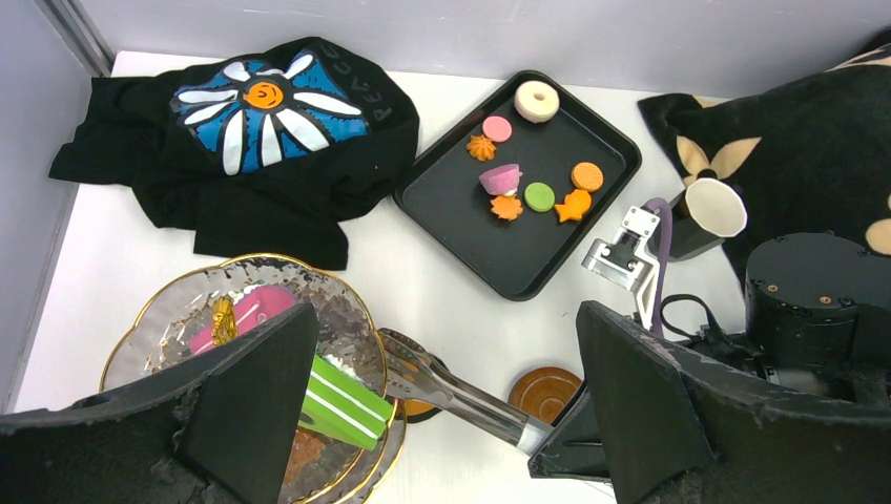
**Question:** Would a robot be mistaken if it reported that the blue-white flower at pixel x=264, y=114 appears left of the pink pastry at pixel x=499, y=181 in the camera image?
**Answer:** No

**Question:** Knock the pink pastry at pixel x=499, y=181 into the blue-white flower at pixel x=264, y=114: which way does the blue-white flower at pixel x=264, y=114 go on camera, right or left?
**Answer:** Left

